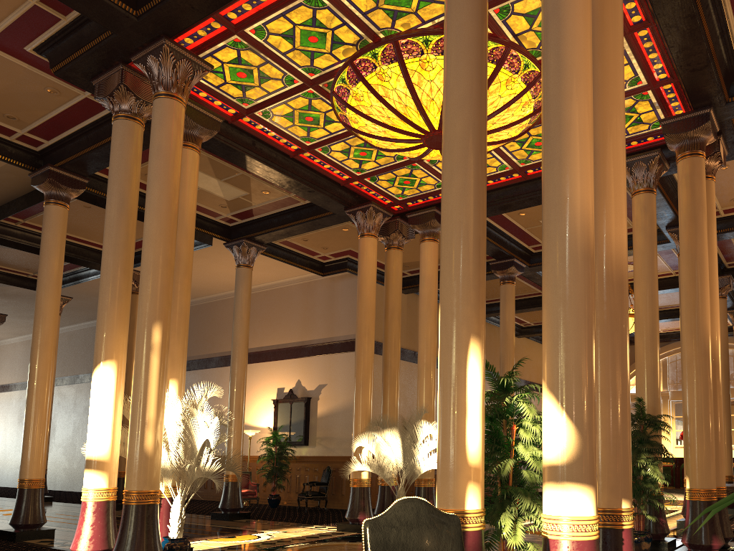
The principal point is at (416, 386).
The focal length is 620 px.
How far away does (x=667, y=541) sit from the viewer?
879 centimetres

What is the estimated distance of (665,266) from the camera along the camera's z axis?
1595 cm

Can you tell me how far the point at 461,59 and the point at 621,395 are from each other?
2851mm

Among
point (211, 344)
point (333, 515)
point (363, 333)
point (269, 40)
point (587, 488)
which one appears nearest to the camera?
point (587, 488)

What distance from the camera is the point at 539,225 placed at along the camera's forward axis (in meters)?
13.2

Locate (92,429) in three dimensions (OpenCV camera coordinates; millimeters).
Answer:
(-3682, 487, 7111)

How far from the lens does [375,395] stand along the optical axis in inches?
641

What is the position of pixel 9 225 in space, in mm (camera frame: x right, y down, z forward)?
(-8727, -3435, 13308)

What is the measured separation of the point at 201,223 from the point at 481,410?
10340 millimetres

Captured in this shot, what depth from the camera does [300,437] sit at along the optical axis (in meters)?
16.7

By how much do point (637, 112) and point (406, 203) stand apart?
4644 mm

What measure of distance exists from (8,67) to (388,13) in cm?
500

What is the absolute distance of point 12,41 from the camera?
7.46 meters

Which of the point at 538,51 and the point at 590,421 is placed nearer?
the point at 590,421

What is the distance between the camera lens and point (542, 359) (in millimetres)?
4199

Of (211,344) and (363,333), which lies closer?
(363,333)

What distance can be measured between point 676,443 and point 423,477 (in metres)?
16.3

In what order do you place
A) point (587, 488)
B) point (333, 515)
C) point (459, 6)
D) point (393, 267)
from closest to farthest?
point (587, 488), point (459, 6), point (393, 267), point (333, 515)

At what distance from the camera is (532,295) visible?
18888mm

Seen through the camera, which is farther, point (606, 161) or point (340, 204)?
point (340, 204)

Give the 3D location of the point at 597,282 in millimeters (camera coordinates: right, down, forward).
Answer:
(1394, -808, 4828)

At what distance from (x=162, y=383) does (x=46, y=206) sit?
5.47 meters

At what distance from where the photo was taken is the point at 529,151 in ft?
32.8
